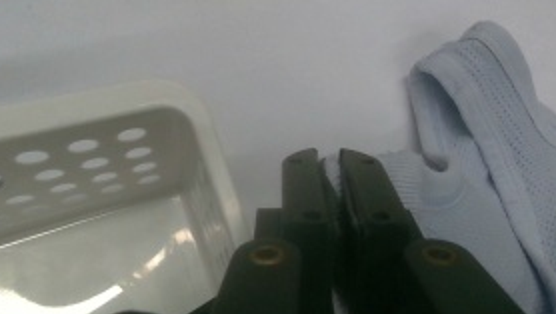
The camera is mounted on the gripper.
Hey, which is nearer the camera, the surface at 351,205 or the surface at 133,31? surface at 351,205
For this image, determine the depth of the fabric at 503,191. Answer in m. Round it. 0.21
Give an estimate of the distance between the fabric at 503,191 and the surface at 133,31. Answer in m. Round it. 0.20
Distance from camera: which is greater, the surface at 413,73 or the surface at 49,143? surface at 413,73
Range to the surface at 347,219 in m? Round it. 0.09
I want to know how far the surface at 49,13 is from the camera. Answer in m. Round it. 0.22
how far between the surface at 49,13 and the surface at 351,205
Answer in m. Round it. 0.20
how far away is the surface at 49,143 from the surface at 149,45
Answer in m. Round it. 0.11
